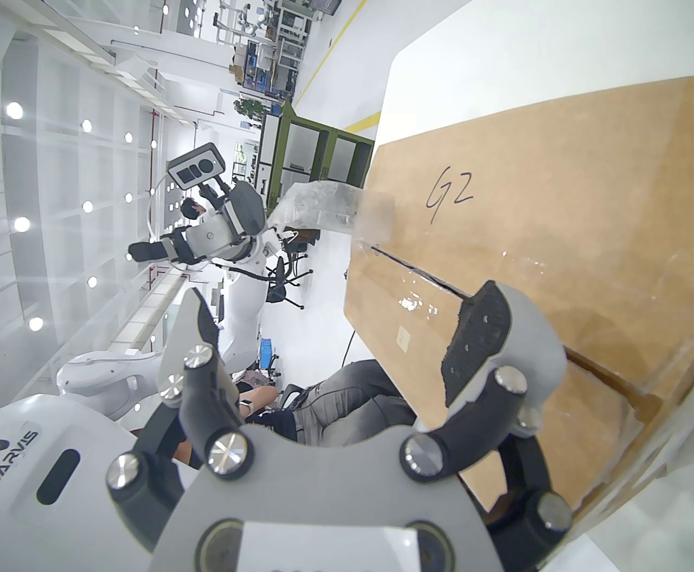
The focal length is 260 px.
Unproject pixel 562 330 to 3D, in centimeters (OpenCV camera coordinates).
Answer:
(10.3, 2.4, 11.4)

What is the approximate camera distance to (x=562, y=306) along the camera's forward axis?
115mm

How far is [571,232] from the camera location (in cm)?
11.5

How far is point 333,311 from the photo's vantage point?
2.532 m

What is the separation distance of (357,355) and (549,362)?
6.565 ft

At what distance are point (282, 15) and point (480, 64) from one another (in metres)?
5.554

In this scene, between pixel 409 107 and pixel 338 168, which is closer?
pixel 409 107

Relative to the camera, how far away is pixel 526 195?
13.8 cm

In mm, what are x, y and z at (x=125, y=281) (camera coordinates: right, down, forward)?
(-4610, 43, 5324)

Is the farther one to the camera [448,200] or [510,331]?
[448,200]

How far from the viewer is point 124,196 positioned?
510.3 centimetres

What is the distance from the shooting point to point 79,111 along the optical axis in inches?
149.25

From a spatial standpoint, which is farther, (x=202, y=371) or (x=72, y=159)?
(x=72, y=159)

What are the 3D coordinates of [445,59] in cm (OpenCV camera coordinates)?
(18.6, -39.2, 43.3)

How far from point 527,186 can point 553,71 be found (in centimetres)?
27.0

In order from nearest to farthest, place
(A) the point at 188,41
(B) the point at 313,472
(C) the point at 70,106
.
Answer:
(B) the point at 313,472 → (C) the point at 70,106 → (A) the point at 188,41

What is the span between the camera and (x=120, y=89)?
4581 millimetres

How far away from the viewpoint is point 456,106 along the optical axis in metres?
0.411

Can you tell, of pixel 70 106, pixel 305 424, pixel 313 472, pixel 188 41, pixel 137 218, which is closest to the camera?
pixel 313 472

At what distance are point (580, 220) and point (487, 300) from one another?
0.075 meters

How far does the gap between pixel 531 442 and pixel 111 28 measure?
6.704m

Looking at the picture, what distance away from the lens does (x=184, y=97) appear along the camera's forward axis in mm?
5377

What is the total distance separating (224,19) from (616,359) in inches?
280.01
